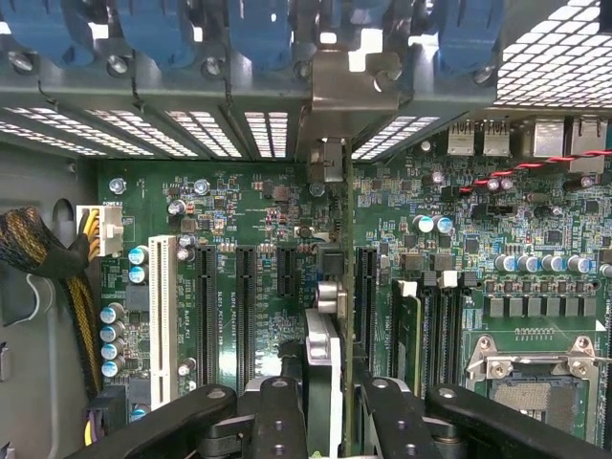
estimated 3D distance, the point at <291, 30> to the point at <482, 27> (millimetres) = 37
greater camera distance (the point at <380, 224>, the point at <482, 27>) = point at <380, 224>
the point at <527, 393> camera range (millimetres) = 203
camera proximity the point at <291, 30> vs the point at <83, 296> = point at <291, 30>
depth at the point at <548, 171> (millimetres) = 186
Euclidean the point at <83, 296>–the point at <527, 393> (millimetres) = 234
